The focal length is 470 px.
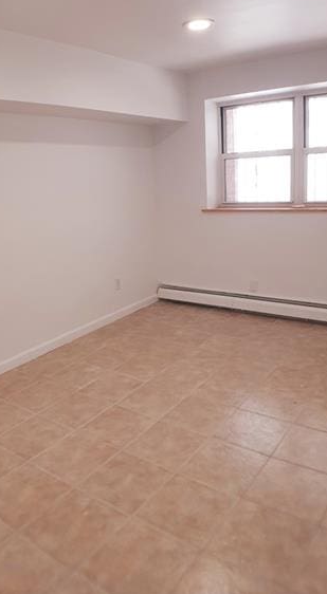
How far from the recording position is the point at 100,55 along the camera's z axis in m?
3.48

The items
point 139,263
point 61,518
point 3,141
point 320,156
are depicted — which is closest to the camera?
point 61,518

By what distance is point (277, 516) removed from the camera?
205 cm

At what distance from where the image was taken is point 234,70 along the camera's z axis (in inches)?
166

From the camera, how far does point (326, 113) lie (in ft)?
13.6

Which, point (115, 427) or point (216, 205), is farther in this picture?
point (216, 205)

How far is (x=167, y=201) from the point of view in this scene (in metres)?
5.01

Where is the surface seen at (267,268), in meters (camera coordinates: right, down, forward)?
(1.01, -0.28, 4.54)

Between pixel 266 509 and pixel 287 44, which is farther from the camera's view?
pixel 287 44

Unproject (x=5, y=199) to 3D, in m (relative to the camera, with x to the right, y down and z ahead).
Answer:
(-1.16, -0.72, 3.40)

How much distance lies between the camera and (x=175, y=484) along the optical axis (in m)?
2.26

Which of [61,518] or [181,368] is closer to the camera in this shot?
[61,518]

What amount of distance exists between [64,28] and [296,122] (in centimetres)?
235

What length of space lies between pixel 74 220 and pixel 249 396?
212 centimetres

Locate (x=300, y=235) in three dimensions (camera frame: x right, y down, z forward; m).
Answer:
(1.25, -0.57, 4.27)

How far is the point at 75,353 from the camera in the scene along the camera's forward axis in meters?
3.88

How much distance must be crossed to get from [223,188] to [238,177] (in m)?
0.21

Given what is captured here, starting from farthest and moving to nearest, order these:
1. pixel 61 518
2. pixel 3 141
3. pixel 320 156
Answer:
1. pixel 320 156
2. pixel 3 141
3. pixel 61 518

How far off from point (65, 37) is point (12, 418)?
2495 millimetres

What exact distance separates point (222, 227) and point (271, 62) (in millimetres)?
1572

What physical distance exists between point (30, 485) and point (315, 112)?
12.5 feet

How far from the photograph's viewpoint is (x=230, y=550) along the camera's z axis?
1.88 meters

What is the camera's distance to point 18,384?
11.0 feet
